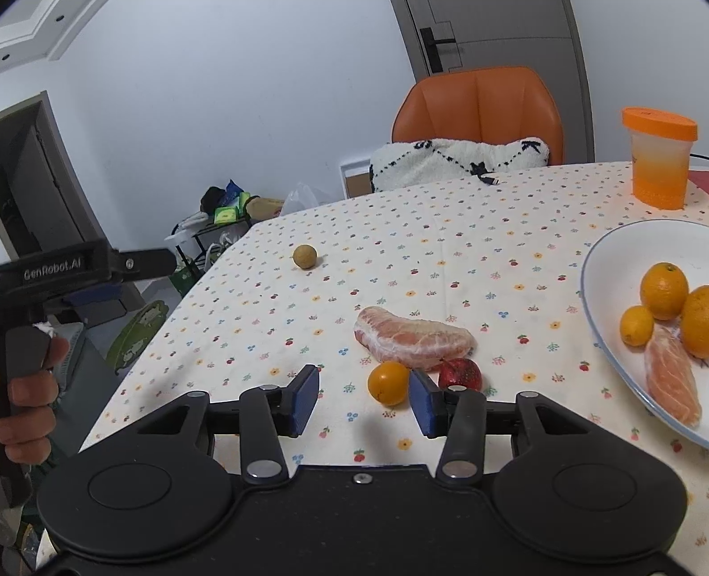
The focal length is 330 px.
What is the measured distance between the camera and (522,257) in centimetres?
26.3

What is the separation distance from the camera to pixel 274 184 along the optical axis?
181.3 cm

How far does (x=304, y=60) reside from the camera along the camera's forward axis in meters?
1.378

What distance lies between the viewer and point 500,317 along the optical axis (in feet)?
0.713

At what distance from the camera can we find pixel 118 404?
0.262 metres

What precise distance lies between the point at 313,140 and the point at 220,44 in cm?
80.7

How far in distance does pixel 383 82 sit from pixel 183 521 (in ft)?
5.621

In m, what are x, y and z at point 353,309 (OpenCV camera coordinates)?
(-0.001, 0.018, 0.278)

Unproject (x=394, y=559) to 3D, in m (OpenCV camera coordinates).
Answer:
(0.005, 0.039, 0.036)

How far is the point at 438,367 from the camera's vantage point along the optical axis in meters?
0.196

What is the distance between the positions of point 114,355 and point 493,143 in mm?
2489

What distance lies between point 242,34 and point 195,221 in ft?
3.677

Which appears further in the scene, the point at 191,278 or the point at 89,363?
the point at 191,278

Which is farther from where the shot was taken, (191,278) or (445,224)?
(191,278)

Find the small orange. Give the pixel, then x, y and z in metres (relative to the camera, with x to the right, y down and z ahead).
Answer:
(388, 382), at (0.019, 0.053, 0.180)

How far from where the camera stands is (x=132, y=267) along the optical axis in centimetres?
16.6

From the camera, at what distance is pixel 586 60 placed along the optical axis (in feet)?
3.378

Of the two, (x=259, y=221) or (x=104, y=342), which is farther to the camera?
(x=104, y=342)
